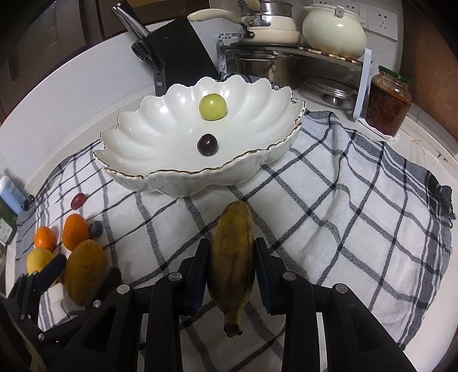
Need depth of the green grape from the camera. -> ~26.7 cm
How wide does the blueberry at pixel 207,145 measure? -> ~2.8 cm
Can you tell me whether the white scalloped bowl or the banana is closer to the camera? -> the banana
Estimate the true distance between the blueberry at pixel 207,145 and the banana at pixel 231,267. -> ~16.3 cm
